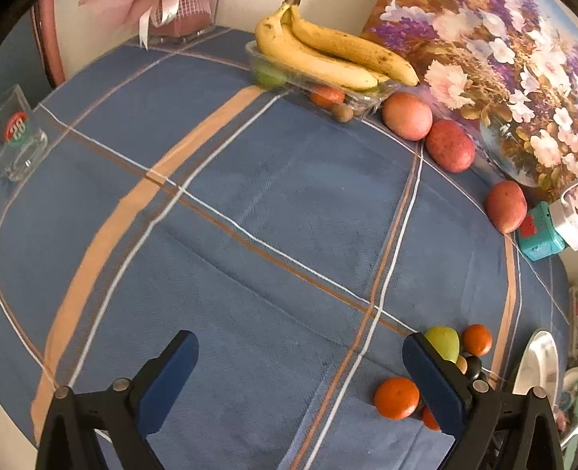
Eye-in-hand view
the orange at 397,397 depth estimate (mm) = 141
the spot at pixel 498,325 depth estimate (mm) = 212
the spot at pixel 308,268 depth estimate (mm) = 197
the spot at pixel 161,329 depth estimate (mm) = 153
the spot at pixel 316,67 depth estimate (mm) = 233
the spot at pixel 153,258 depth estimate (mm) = 173
